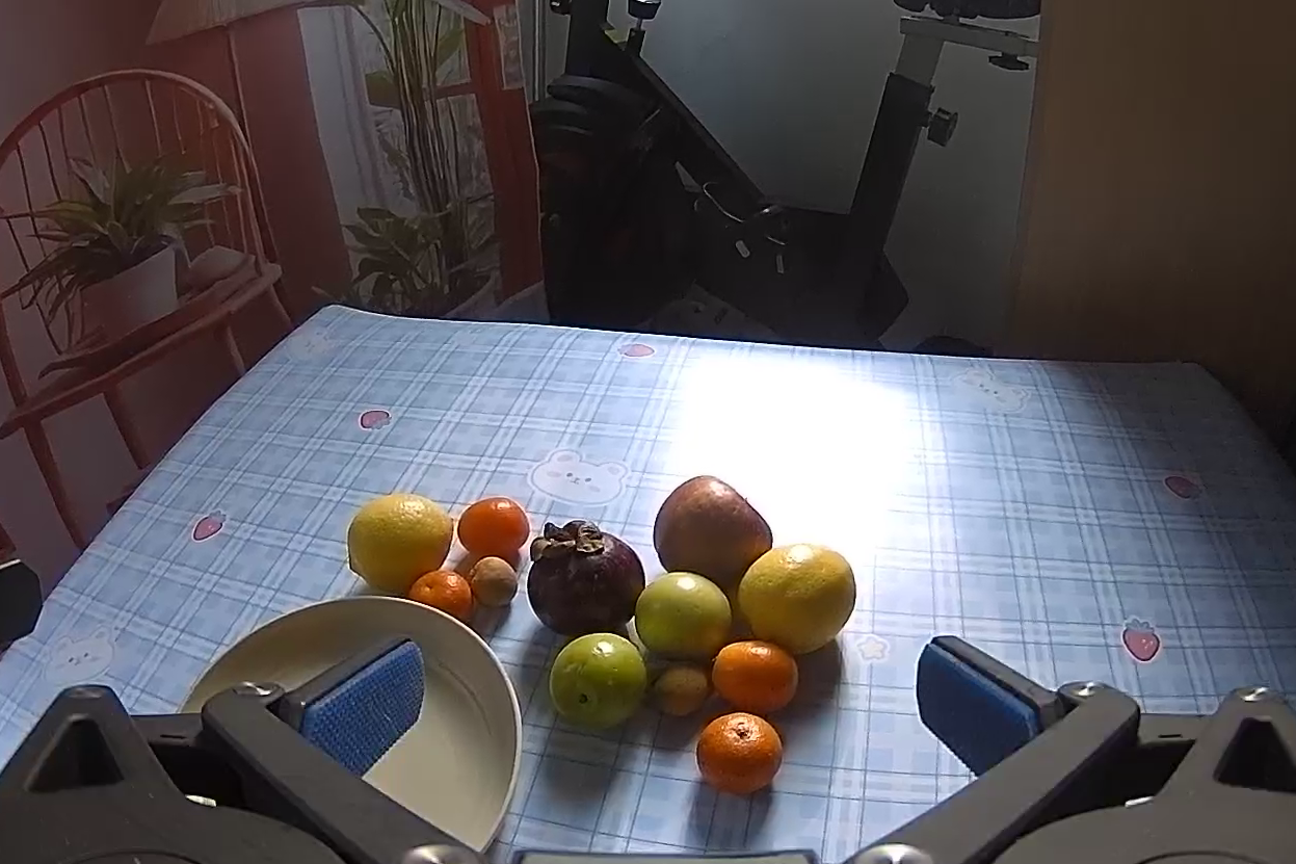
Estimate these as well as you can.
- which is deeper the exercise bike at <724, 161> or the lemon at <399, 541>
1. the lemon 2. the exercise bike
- 2.
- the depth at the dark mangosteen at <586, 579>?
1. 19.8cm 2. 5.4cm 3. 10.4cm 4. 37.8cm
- 4.
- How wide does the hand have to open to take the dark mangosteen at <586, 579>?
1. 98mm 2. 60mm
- 2.
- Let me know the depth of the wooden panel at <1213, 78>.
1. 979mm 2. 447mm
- 2.
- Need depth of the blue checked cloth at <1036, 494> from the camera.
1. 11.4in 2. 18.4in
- 2.
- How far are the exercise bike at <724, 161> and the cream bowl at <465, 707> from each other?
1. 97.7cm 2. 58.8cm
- 1.
